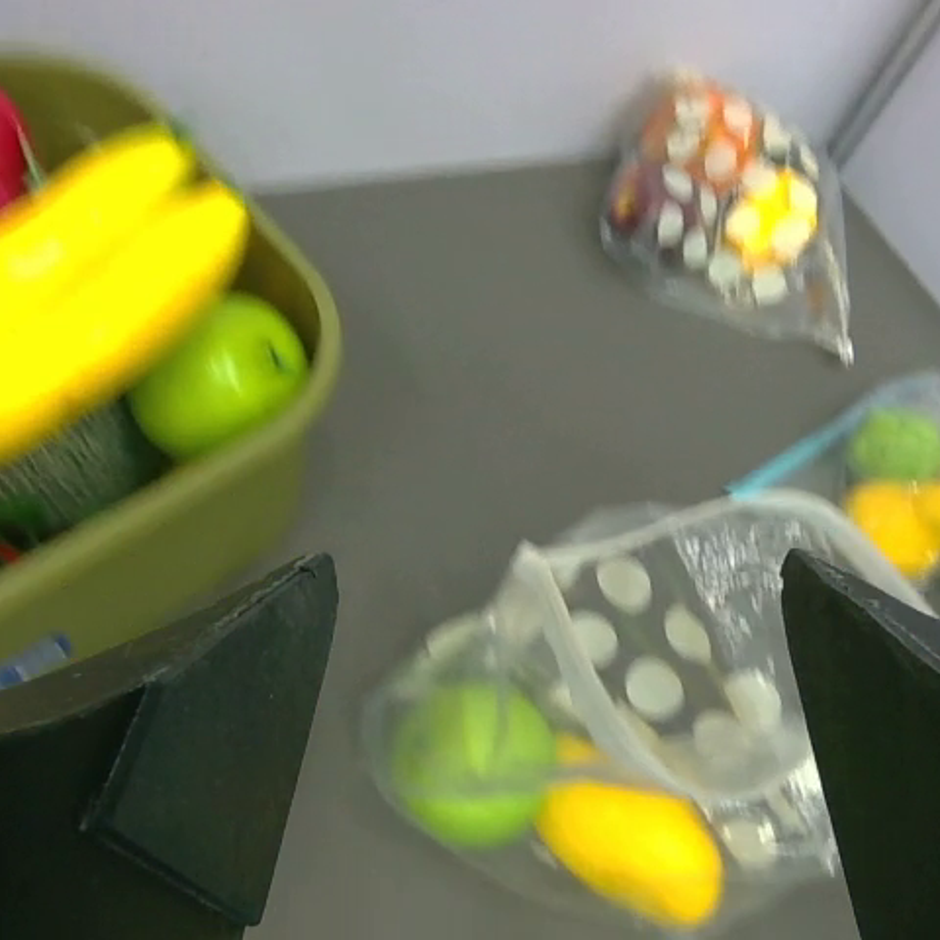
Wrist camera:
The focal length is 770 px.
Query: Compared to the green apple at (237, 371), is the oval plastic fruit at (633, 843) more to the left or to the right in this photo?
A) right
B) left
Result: A)
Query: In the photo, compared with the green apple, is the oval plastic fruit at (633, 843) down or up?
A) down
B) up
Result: A)
